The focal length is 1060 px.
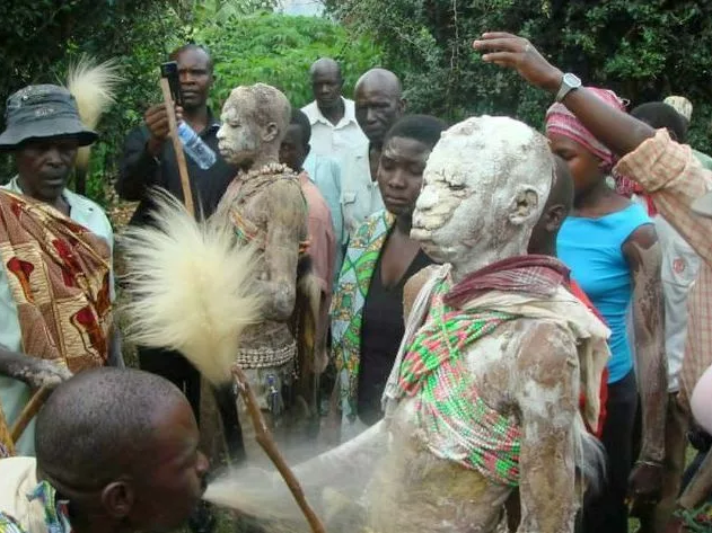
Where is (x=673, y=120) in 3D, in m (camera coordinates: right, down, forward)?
(1.66, -0.77, 5.57)

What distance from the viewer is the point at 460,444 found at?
2684 mm

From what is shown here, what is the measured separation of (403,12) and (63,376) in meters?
8.67

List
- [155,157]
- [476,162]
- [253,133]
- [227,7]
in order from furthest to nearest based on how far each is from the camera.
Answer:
[227,7], [155,157], [253,133], [476,162]

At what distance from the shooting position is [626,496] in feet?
13.7

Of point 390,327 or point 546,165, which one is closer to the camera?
point 546,165

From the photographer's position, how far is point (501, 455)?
2.69m

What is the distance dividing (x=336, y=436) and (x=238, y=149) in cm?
139

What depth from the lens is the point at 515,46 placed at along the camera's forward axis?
3281mm

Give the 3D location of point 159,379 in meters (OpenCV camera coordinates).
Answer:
(-0.41, 0.24, 2.25)

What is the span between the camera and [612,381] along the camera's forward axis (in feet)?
13.7

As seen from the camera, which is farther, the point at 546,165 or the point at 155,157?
the point at 155,157

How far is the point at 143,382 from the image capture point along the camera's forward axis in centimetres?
220

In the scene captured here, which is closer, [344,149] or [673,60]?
[344,149]

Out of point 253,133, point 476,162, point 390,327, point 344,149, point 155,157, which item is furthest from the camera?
point 344,149

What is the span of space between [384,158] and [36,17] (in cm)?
309

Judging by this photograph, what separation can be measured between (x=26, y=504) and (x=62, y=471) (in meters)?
0.10

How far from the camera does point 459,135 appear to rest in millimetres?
2801

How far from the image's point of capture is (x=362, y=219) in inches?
256

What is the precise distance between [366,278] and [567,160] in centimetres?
92

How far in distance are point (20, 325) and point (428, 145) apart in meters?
1.70

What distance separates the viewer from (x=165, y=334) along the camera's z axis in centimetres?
393

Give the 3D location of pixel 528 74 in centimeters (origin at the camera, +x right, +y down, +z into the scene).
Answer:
(54, -60, 333)
